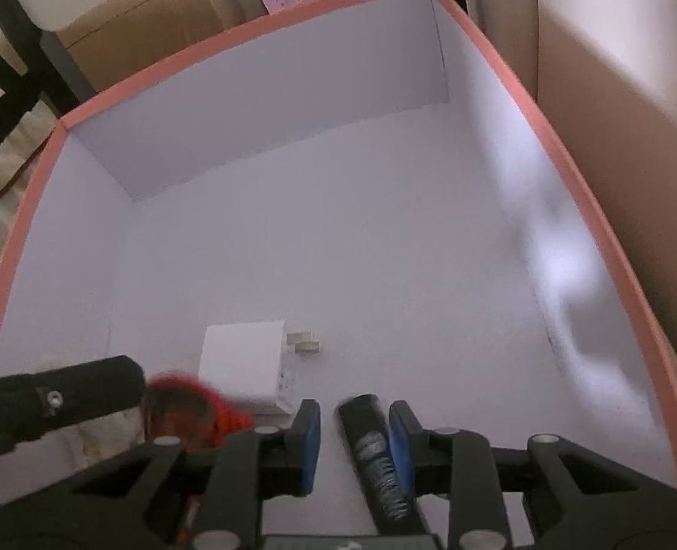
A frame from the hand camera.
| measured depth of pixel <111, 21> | 28.7 in |
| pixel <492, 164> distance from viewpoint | 11.1 in |
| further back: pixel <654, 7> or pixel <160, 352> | pixel <160, 352> |
